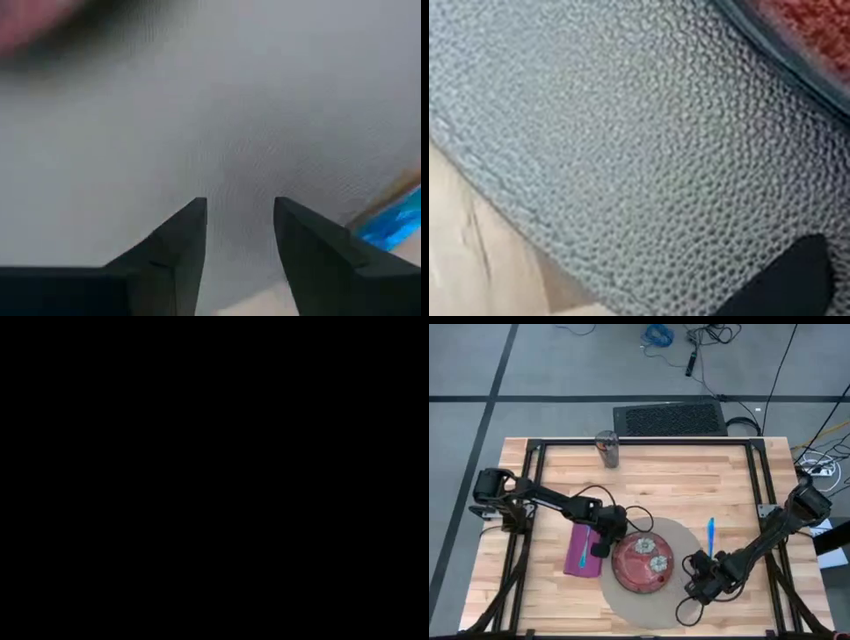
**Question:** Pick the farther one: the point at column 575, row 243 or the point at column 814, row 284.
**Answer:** point at column 575, row 243

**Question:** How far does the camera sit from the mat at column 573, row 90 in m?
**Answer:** 0.113

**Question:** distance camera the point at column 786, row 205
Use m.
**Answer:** 0.104

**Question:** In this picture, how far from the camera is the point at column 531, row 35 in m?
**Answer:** 0.115

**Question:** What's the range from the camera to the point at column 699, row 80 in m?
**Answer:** 0.109

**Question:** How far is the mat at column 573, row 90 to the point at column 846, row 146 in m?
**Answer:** 0.045

